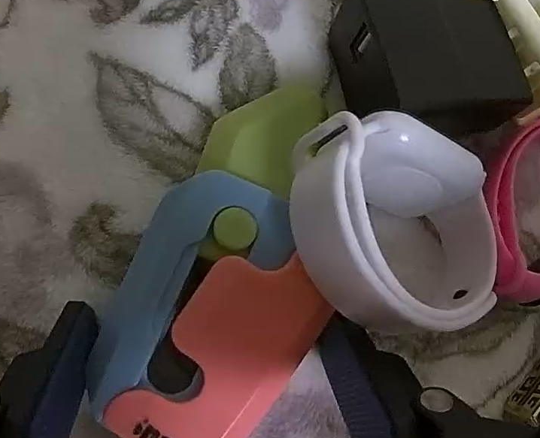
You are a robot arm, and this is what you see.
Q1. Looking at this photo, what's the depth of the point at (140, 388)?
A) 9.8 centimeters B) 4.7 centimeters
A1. A

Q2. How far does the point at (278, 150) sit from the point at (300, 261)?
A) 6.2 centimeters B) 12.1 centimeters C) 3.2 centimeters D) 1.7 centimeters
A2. C

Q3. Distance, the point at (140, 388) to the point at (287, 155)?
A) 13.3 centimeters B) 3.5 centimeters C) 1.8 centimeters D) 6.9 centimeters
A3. D

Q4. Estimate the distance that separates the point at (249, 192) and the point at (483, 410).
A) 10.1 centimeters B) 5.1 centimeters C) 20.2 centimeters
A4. A

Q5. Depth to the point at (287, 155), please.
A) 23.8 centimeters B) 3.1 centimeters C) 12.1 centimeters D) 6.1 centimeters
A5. C

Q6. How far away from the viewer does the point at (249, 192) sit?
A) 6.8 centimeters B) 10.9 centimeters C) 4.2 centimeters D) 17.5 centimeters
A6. B

